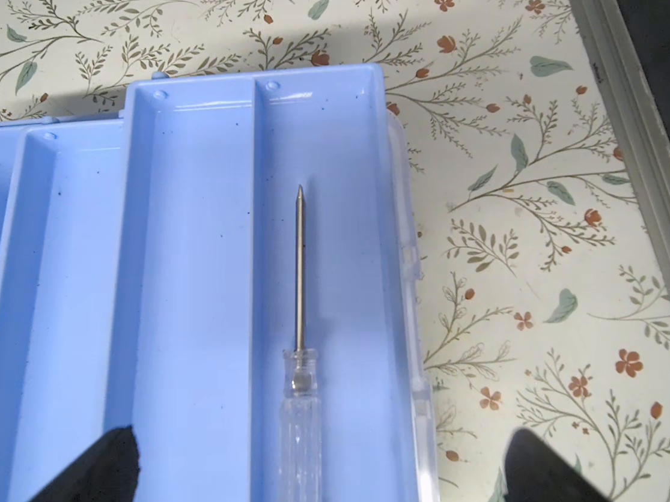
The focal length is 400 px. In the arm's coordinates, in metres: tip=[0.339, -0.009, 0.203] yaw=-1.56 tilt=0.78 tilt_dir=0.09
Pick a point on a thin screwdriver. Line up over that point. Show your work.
Thin screwdriver: pixel (299, 472)
Where the gripper would land: (331, 413)
Offset right in the picture ≈ -0.012 m
Offset up in the picture ≈ -0.019 m
Picture right, in the arm's axes = (cos(yaw), sin(yaw)) = (cos(-1.56), sin(-1.56)) = (0.011, -1.000)
Picture up, in the arm's axes = (-sin(yaw), cos(yaw)) = (1.000, 0.011)
Move = offset right × picture right + offset up × picture up = -0.012 × (0.011, -1.000) + (-0.019) × (1.000, 0.011) = (-0.019, 0.012) m
New position = tip + move = (0.339, -0.009) + (-0.019, 0.012) = (0.320, 0.003) m
Distance to move = √((-0.019)² + 0.012²) = 0.022 m
Lined up before moving (within 0.02 m)? 0.022 ≥ 0.02, so no
